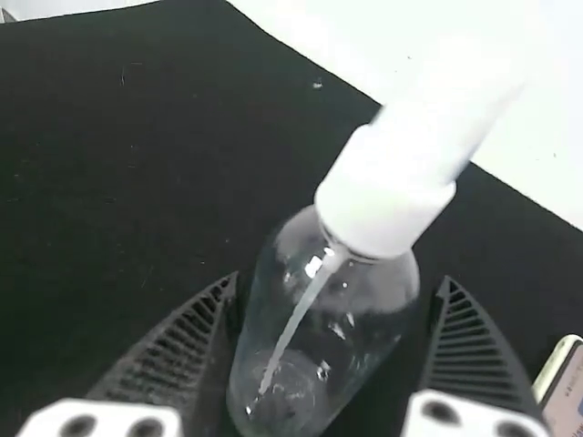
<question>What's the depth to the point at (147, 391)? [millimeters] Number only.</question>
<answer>85</answer>
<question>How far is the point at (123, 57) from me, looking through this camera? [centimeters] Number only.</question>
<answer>28.8</answer>
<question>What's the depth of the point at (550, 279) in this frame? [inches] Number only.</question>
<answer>9.1</answer>
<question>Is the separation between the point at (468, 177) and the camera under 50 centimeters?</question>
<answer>yep</answer>
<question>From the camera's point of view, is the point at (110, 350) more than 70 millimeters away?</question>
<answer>yep</answer>
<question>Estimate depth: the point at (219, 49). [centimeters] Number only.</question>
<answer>31.8</answer>
